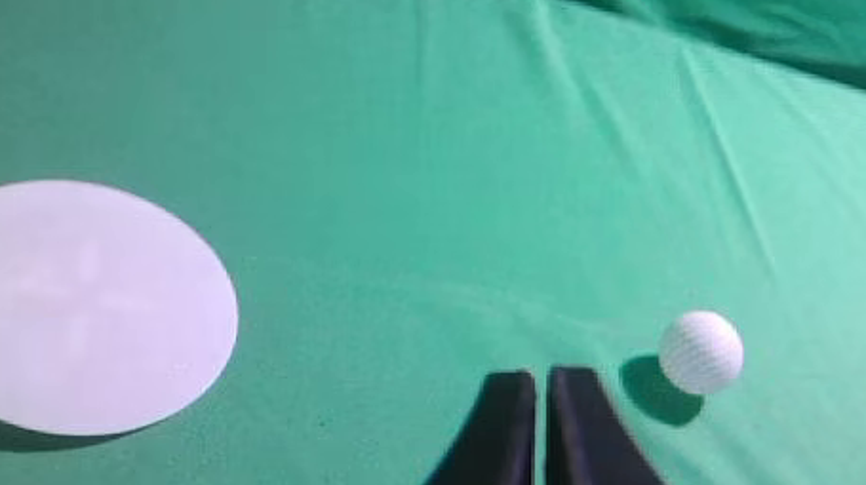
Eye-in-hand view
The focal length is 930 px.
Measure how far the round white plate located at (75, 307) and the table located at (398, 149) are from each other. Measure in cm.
20.1

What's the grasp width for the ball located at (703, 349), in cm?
3.9

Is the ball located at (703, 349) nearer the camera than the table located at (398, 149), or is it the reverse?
ball

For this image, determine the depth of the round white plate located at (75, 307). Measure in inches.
14.0

